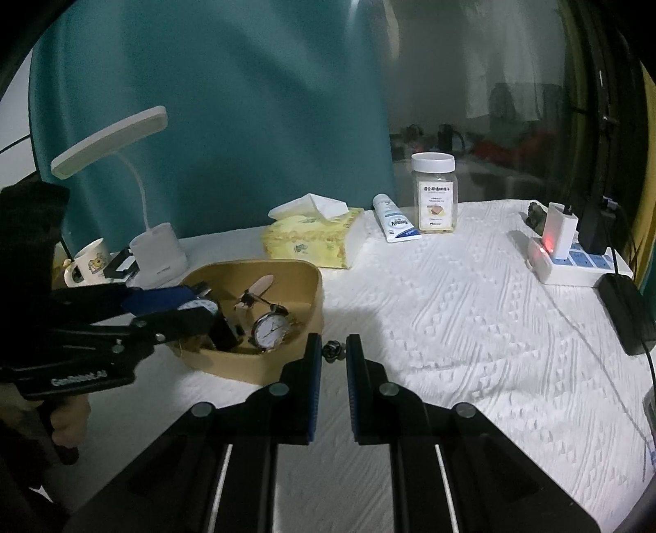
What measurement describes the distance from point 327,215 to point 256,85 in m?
0.231

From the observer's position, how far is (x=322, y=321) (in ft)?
0.753

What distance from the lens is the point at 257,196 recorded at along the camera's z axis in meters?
0.425

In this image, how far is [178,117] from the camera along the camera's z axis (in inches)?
12.21

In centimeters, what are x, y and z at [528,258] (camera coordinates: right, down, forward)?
(26.9, -2.1, 26.4)

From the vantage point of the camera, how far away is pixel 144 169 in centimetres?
38.2

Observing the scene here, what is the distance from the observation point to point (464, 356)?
0.186 m

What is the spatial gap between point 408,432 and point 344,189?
400 millimetres

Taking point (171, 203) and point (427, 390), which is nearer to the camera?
point (427, 390)

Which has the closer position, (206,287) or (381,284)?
(206,287)

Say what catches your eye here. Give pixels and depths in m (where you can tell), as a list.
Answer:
- white-capped jar (434, 197): 0.318 m
- power strip (574, 262)
- tray (311, 283)
- yellow tissue pack (311, 237): 0.297 m
- desk lamp (158, 250): 0.369 m
- cream tube (393, 221): 0.366 m

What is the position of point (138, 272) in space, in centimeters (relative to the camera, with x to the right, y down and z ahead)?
(-39.6, -0.3, 40.3)

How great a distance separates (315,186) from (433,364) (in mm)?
332

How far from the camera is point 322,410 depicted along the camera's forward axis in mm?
172

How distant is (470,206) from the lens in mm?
413

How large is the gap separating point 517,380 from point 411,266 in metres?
0.186

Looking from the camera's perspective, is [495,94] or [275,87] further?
[495,94]

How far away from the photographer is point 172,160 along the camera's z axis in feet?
1.216
